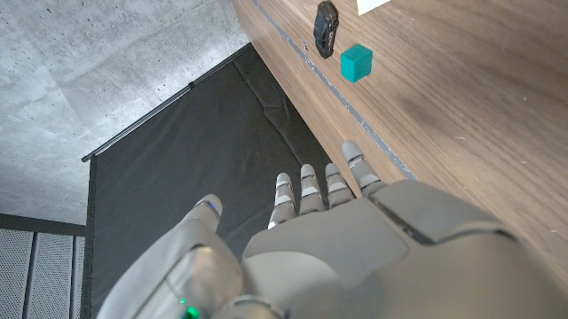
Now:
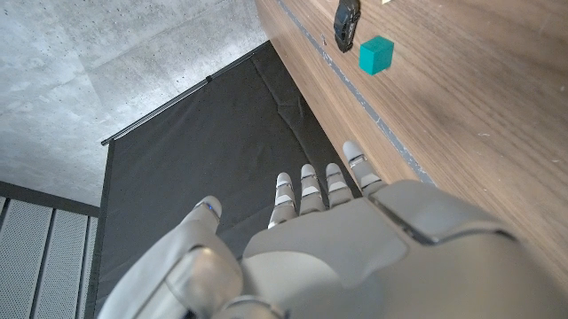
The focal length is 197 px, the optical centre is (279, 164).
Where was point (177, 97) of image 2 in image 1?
[160, 106]
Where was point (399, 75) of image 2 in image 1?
[380, 82]
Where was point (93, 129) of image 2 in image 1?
[72, 146]
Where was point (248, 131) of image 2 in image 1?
[235, 136]
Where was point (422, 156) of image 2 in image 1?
[405, 156]
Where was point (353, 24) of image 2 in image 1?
[332, 32]
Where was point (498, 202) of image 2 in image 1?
[476, 198]
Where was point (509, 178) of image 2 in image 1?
[485, 177]
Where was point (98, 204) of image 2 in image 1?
[83, 222]
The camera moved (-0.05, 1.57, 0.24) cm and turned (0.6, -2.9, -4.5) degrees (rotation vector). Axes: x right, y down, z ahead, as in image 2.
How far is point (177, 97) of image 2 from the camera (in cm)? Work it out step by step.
Same point in image 1: (160, 106)
Lens distortion: small
With the camera's turn undone = (160, 106) rotated by (-0.6, 2.9, 4.5) degrees = (178, 101)
Shift in y = 101 - 97 = 4 px, too small to triangulate
Estimated depth ≈ 97.4 cm
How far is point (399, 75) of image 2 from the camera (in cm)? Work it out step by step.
Same point in image 1: (380, 82)
Lens distortion: small, but non-square pixels can throw off triangulation
Estimated depth ≈ 22.9 cm
